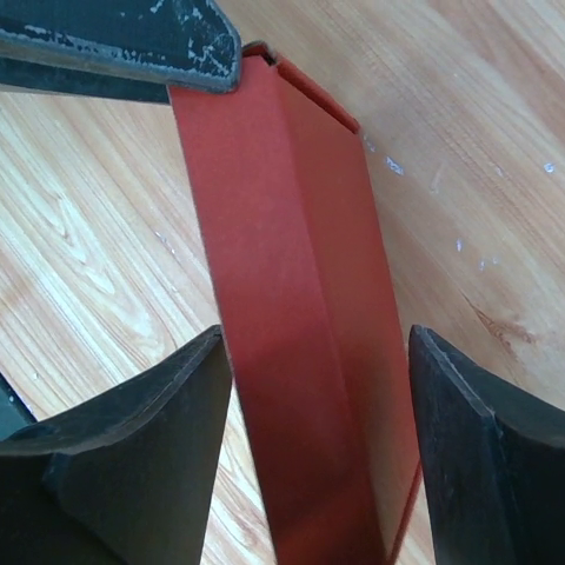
- Robot, how far are your fingertips from the box at (296, 236)? Measure in millimetres. Number only.
= 47
